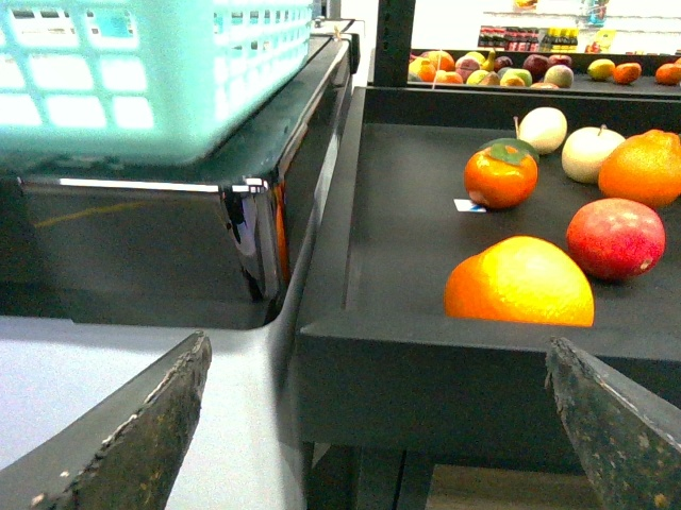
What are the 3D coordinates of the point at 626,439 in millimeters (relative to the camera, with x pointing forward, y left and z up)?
(76, -52, -33)

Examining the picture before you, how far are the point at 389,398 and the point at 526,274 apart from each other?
10.7cm

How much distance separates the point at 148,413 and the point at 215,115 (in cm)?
11.0

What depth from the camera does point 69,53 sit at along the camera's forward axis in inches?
5.14

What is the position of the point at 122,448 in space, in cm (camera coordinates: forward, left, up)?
(6.7, 3.5, -3.0)

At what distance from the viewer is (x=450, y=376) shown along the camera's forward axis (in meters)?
0.18

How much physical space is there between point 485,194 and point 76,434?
0.48 meters

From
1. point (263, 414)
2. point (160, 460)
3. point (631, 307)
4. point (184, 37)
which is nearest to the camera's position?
point (160, 460)

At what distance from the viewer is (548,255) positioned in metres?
0.24

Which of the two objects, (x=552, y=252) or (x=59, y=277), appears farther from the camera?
(x=552, y=252)

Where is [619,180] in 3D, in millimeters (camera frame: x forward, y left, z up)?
(486, -324, 92)

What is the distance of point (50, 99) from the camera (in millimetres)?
140

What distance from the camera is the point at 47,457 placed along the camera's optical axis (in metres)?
0.06

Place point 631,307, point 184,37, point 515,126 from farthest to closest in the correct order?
1. point 515,126
2. point 631,307
3. point 184,37

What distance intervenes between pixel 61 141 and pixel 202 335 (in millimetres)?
100

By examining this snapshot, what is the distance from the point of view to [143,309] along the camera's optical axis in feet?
0.52

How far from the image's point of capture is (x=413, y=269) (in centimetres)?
38.2

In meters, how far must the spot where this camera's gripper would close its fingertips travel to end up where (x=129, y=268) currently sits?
0.10

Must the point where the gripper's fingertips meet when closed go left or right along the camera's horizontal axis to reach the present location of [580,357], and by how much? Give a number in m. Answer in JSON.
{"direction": "right", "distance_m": 0.042}

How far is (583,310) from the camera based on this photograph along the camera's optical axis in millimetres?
230

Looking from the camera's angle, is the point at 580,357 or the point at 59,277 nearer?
the point at 580,357

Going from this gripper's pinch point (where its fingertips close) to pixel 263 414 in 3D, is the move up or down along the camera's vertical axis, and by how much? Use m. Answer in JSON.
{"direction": "down", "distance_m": 0.048}

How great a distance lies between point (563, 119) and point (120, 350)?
0.69 m

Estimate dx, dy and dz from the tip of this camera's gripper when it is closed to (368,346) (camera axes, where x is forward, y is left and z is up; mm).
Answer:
(72, -3, -15)

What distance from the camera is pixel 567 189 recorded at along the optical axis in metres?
0.56

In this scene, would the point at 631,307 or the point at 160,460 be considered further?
the point at 631,307
